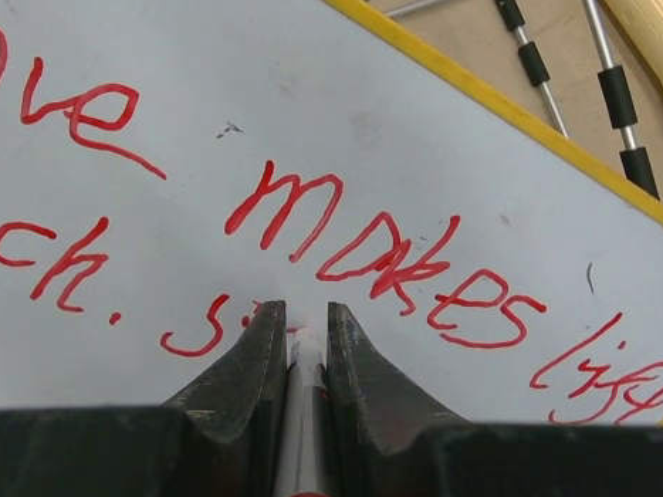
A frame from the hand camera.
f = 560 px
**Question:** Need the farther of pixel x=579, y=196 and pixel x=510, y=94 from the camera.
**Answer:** pixel x=510, y=94

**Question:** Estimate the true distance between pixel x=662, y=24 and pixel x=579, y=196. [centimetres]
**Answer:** 22.6

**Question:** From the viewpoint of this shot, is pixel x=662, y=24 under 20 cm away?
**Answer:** no

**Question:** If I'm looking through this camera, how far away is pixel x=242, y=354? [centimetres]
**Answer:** 10.6

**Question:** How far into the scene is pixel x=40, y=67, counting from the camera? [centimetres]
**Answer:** 15.5

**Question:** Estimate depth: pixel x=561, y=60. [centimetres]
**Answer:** 35.3

